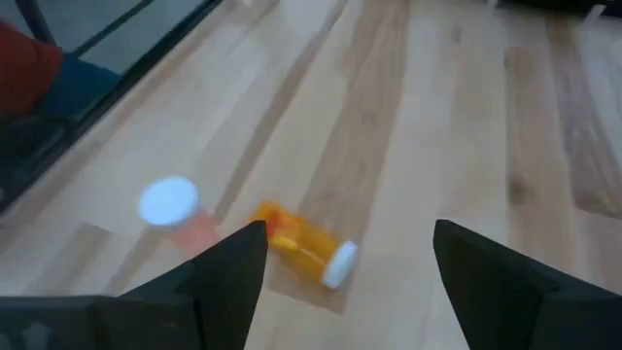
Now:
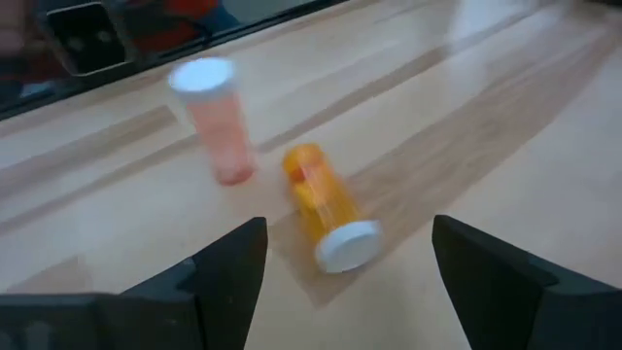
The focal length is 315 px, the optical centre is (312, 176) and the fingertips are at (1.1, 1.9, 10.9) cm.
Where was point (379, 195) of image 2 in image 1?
[328, 212]
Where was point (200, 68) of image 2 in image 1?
[161, 195]
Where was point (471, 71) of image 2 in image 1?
[329, 75]
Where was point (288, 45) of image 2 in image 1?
[152, 114]
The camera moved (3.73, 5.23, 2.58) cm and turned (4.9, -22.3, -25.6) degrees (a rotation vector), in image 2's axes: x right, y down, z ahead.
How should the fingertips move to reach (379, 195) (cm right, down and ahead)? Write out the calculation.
In image 1: (328, 212)
Lens distortion: small
Corrected for the turn = (328, 212) rotated by (-4.9, 22.3, 25.6) degrees = (431, 276)
Disparity in y = 276 - 195 = 81 px
Pixels from centre = 276 - 176 = 100 px
Depth = (focal length · move down - pixels from centre · move ahead) / disparity = (315 · 5.23 - 100 · 2.58) / 81 = (1647.45 - 258) / 81 = 1389.45 / 81 = 17.2 cm
Right of the camera = (x - centre x) · depth / focal length = (379 - 312) · 17.2 / 315 = 3.7 cm
Down from the camera = (y - centre y) · depth / focal length = (195 - 176) · 17.2 / 315 = 1.0 cm
Offset = (right, down, depth) - fingertips = (3.7, 1.0, 17.2) - (1.1, 1.9, 10.9) = (2.6, -0.9, 6.3) cm
If I closed now, would that point be between the fingertips? no
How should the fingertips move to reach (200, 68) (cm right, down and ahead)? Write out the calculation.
In image 1: (161, 195)
Lens distortion: small
Corrected for the turn = (161, 195) rotated by (-4.9, 22.3, 25.6) degrees = (290, 183)
Disparity in y = 183 - 68 = 115 px
Pixels from centre = 183 - 176 = 7 px
Depth = (focal length · move down - pixels from centre · move ahead) / disparity = (315 · 5.23 - 7 · 2.58) / 115 = (1647.45 - 18.06) / 115 = 1629.39 / 115 = 14.2 cm
Right of the camera = (x - centre x) · depth / focal length = (200 - 312) · 14.2 / 315 = -5.0 cm
Down from the camera = (y - centre y) · depth / focal length = (68 - 176) · 14.2 / 315 = -4.9 cm
Offset = (right, down, depth) - fingertips = (-5.0, -4.9, 14.2) - (1.1, 1.9, 10.9) = (-6.1, -6.8, 3.3) cm
If I closed now, would that point be between the fingertips? no
